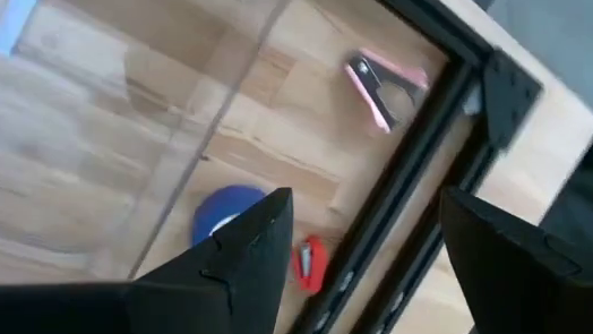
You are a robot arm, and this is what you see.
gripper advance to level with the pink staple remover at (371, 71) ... 149mm
